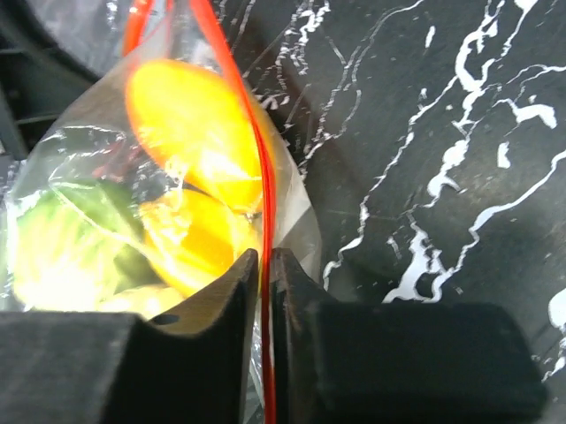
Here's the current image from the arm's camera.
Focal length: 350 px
Prompt: Between the spot at column 55, row 244 and the red zip strip seen at column 266, row 177, which is at greater depth?
Response: The spot at column 55, row 244

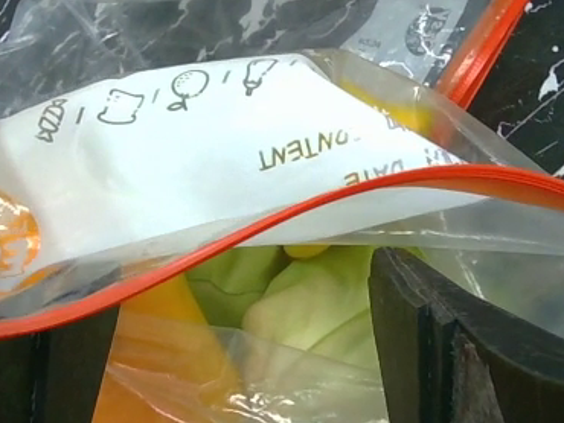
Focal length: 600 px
Prompt: Between the bag seen at column 246, row 5 and the white label seen at column 200, row 148, which is at greater depth?
Response: The bag

